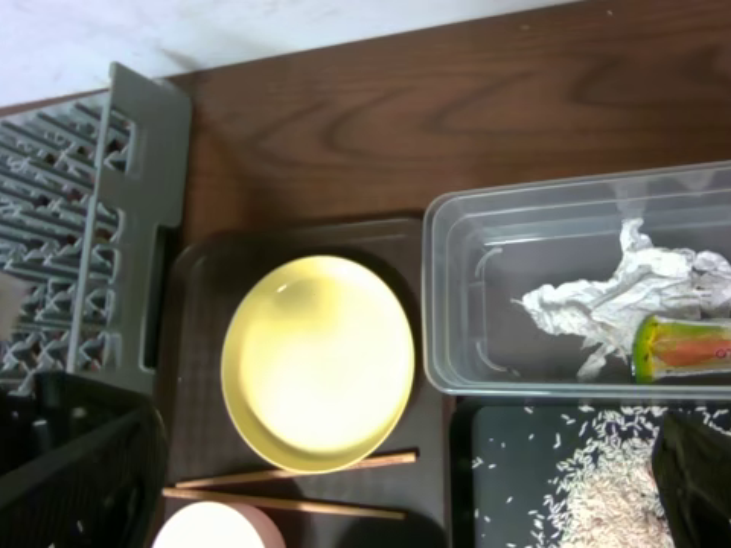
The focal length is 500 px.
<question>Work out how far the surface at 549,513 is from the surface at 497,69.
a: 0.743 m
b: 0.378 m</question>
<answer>b: 0.378 m</answer>
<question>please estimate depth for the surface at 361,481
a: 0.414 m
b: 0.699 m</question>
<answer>a: 0.414 m</answer>
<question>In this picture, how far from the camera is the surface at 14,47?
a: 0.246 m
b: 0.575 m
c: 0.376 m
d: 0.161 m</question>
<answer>b: 0.575 m</answer>
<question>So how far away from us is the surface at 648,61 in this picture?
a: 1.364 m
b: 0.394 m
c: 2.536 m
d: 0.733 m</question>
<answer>b: 0.394 m</answer>
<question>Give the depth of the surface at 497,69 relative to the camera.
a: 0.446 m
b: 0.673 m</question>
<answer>a: 0.446 m</answer>
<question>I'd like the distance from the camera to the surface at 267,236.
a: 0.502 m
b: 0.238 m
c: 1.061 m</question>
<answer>a: 0.502 m</answer>
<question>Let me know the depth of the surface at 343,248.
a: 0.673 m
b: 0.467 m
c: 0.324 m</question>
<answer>b: 0.467 m</answer>
